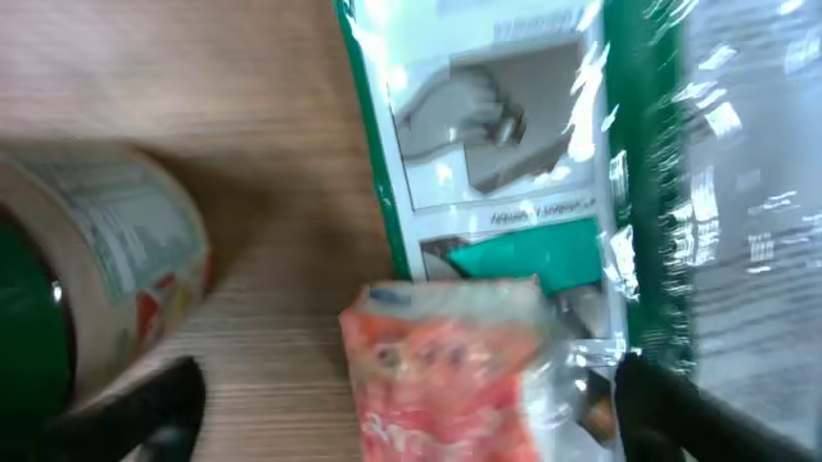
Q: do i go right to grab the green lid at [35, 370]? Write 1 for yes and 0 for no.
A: 0
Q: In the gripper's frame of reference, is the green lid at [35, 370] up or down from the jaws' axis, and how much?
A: Up: 0.020 m
